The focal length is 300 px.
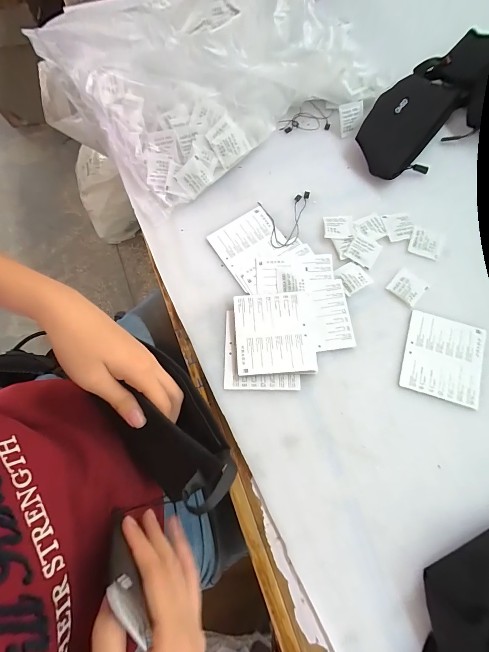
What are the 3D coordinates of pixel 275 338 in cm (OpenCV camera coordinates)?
(3.7, 1.6, 36.7)

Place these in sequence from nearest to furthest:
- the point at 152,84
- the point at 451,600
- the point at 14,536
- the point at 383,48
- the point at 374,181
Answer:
the point at 14,536, the point at 451,600, the point at 152,84, the point at 374,181, the point at 383,48

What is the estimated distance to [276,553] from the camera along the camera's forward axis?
0.317 meters

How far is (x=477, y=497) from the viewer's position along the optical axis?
32.5cm

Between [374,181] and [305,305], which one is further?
[374,181]

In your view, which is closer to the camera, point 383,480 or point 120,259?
point 383,480

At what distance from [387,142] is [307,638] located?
0.614m

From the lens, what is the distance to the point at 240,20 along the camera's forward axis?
1.327 feet

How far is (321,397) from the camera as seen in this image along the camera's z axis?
35.5cm

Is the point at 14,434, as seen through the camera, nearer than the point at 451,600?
Yes

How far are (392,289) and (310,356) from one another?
0.475 feet

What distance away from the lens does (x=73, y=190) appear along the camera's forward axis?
1383 mm

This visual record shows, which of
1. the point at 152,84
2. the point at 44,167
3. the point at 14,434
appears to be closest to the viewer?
the point at 14,434

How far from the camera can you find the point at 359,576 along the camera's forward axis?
1.015 ft

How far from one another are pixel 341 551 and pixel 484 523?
0.498 ft

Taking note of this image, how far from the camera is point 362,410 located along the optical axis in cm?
35.2

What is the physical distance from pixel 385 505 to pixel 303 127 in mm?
542

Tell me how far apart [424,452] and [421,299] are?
7.31 inches

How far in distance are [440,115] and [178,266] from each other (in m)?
0.465

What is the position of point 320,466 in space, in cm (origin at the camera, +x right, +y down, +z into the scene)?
(8.5, 15.5, 33.5)

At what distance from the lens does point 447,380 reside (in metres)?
0.362

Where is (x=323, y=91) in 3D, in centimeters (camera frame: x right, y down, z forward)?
(12.3, -36.4, 47.0)

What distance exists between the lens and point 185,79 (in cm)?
39.9
